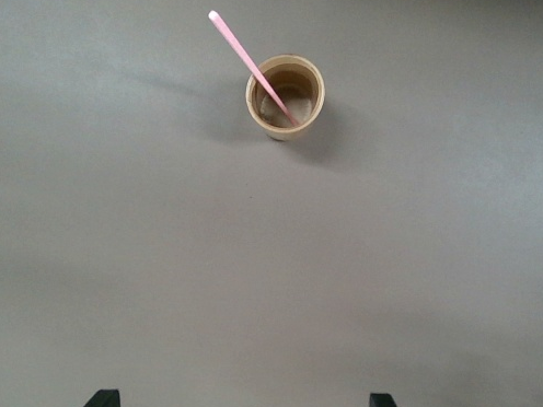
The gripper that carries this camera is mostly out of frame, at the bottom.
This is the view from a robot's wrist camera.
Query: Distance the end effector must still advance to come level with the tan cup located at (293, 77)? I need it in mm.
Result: 359 millimetres from the fingertips.
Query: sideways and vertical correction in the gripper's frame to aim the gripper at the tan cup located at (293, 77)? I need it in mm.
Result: To line the gripper up with the tan cup located at (293, 77) in its own frame, it should move 35 millimetres to the right and 220 millimetres up.
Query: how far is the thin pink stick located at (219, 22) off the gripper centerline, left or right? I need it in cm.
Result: Roughly 3.5 centimetres to the left for the thin pink stick located at (219, 22).
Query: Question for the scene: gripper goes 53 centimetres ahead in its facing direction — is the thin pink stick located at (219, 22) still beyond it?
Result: No
